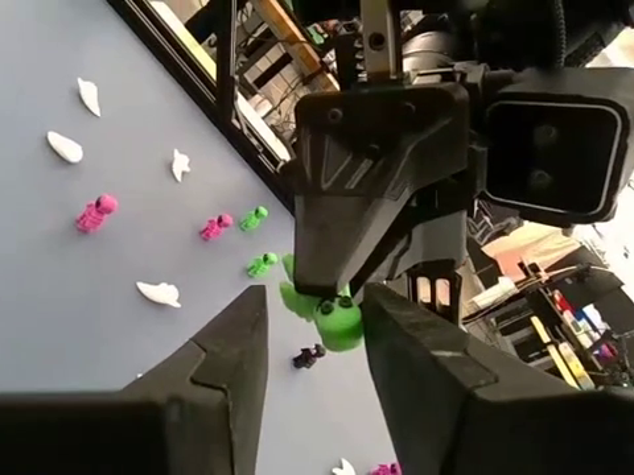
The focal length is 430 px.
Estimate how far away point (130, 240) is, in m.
0.337
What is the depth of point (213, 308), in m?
0.373
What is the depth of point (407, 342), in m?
0.078
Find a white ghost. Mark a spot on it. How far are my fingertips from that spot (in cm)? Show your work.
Where the fingertips would meet: pixel (309, 309), depth ≈ 10.9 cm
White ghost: pixel (161, 292), depth ≈ 32.3 cm
Forward = object depth - fingertip depth = 32.3 - 10.9 = 21.4 cm
Right of the fingertips ≈ -9.0 cm
Down from the fingertips ≈ 2.4 cm
Distance = sqrt(forward^2 + right^2 + down^2) = sqrt(21.4^2 + (-9.0)^2 + 2.4^2) = 23.3 cm
